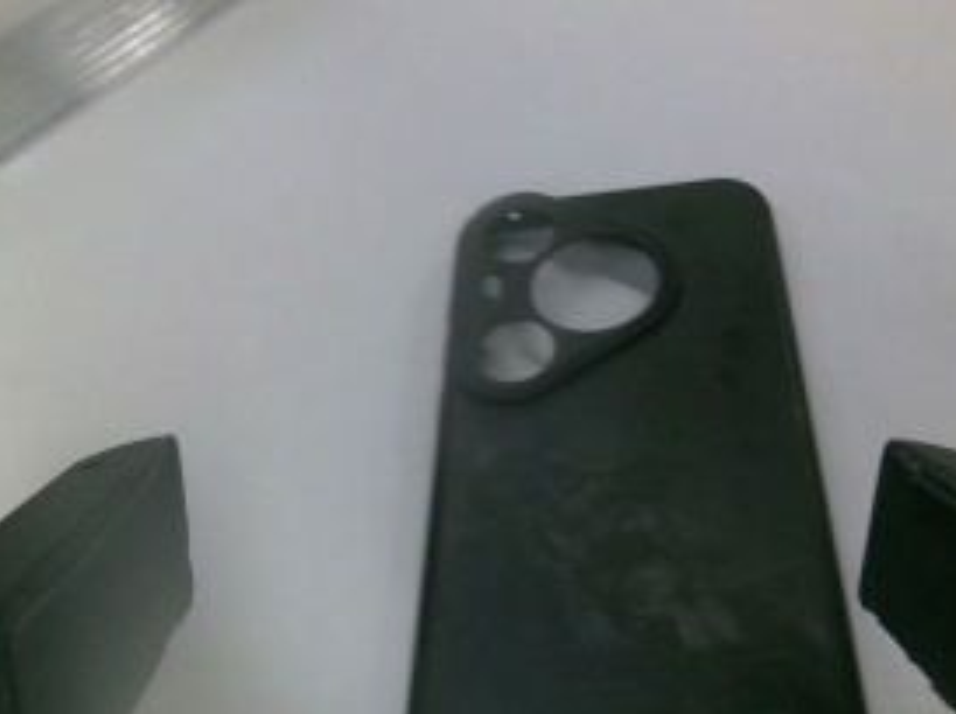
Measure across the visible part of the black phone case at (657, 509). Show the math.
Actual size ≈ 7.8 cm
Edges: (432, 509), (828, 509)
Apparent size = 828 - 432 = 396 px
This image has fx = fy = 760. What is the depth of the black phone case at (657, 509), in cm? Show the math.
Distance from the camera = focal length · actual size / apparent size = 760 · 7.8 / 396 = 15.0 cm
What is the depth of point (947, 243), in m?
0.173
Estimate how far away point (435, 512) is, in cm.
16.2
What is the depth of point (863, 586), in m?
0.094
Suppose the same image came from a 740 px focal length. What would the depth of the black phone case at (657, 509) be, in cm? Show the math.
Distance from the camera = focal length · actual size / apparent size = 740 · 7.8 / 396 = 14.6 cm
